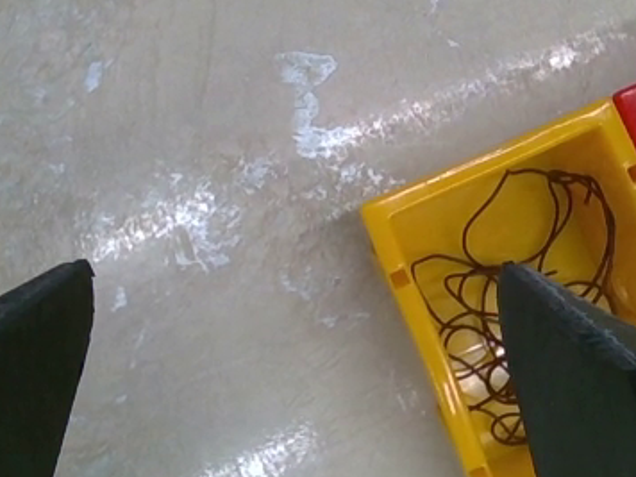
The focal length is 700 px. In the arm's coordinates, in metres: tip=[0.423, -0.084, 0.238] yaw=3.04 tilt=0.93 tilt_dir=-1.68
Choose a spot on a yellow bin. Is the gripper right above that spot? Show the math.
Yellow bin: pixel (424, 229)
Where the gripper would land: (308, 242)
Offset right in the image ≈ 0.061 m
Offset up in the image ≈ 0.007 m
Image right, in the arm's axes = (cos(yaw), sin(yaw)) = (cos(3.04), sin(3.04)) = (-0.995, 0.101)
Image up, in the arm's axes = (-sin(yaw), cos(yaw)) = (-0.101, -0.995)
Move = offset right × image right + offset up × image up = 0.061 × (-0.995, 0.101) + 0.007 × (-0.101, -0.995) = (-0.061, -0.001) m
New position = tip + move = (0.423, -0.084) + (-0.061, -0.001) = (0.362, -0.085) m
Distance to move = √((-0.061)² + (-0.001)²) = 0.061 m
Lined up (within 0.02 m)? 0.061 ≥ 0.02, so no
